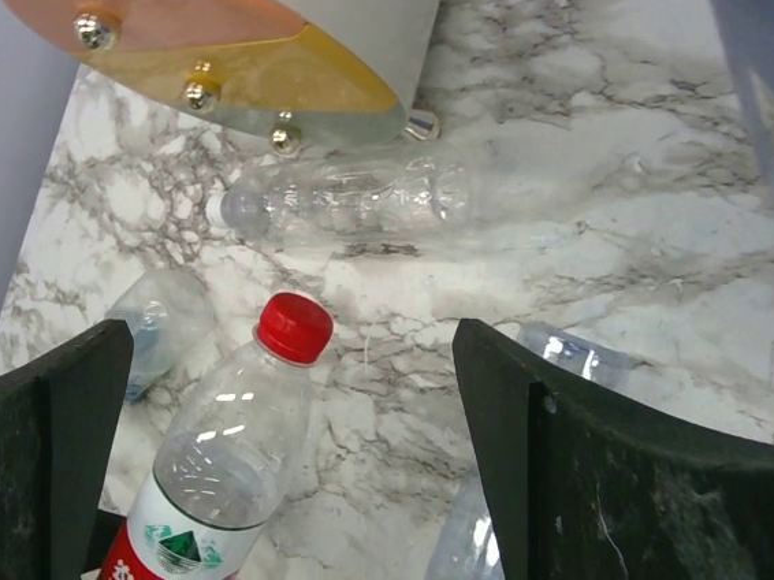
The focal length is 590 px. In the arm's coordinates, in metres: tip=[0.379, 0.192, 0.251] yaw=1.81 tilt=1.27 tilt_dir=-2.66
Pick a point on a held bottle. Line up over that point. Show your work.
Held bottle: at (239, 449)
Spot straight below the gripper: (562, 389)
Gap right in the picture ≈ -0.104 m
Gap up in the picture ≈ -0.029 m
Picture right, in the arm's axes = (cos(yaw), sin(yaw)) = (cos(1.81), sin(1.81)) = (-0.237, 0.972)
Picture up, in the arm's axes = (-sin(yaw), cos(yaw)) = (-0.972, -0.237)
Move = gap right × picture right + gap up × picture up = -0.104 × (-0.237, 0.972) + (-0.029) × (-0.972, -0.237) = (0.053, -0.094) m
Target = tip + move = (0.379, 0.192) + (0.053, -0.094) = (0.432, 0.098) m
Distance to move = √(0.053² + (-0.094)²) = 0.108 m
Lined up already (within 0.02 m)? 0.108 ≥ 0.02, so no
